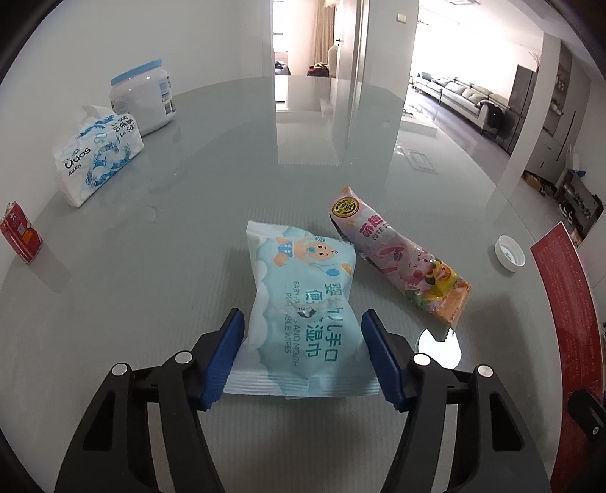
(1) How far away does the desk located at (171,247) sit from the point where this was shot (cm)? Just the number.
Solution: 17.5
(2) What distance is the pale blue wipes pack located at (303,303) from the camera at (cm)? Just the number.
Solution: 10.4
(3) How far away does pixel (323,277) sit from the point where this was shot (cm)? Just the number.
Solution: 11.5
(4) Depth reading at pixel (197,202) (cm)? Just the number.
Solution: 21.0
